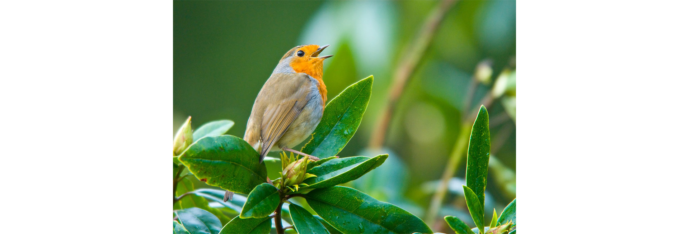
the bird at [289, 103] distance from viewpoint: 55.8 cm.
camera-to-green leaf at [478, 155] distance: 48.3 cm.
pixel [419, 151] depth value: 77.8 cm.
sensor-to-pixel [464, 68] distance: 78.7 cm.
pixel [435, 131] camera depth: 77.8 cm.
